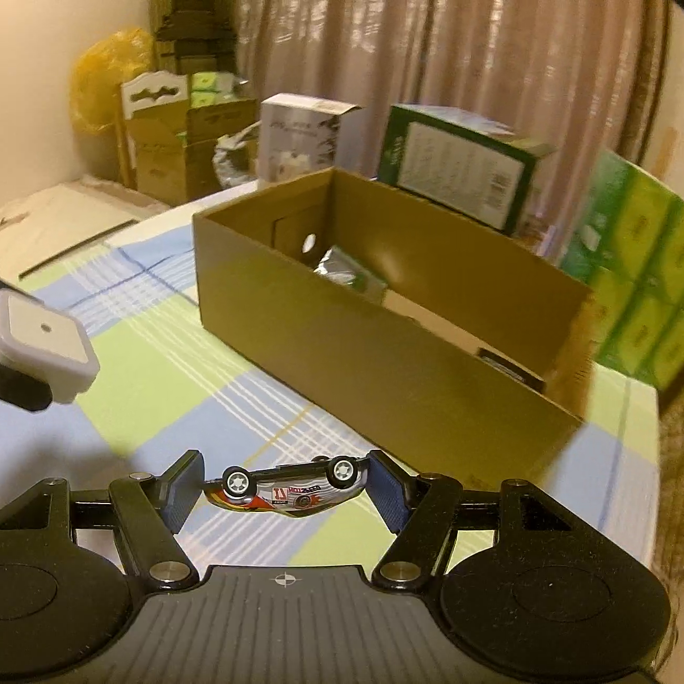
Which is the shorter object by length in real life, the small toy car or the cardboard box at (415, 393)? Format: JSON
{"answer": "small toy car"}
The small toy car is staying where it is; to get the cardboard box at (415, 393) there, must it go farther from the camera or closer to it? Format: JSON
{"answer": "closer"}
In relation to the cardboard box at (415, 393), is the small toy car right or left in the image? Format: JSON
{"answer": "left"}
